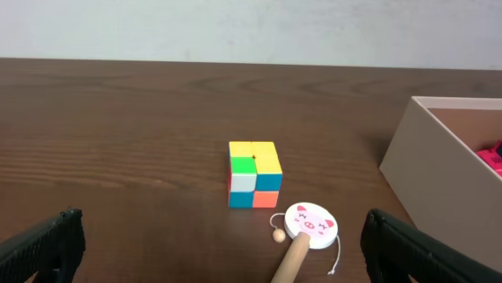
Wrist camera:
### As the camera sees it, are both 'the gripper isn't left of the pig-face rattle drum' and 'the pig-face rattle drum isn't right of the gripper' true?
no

### If the pig-face rattle drum were reflected across the gripper in the camera view, which side of the gripper would it end up on, left or right?
left

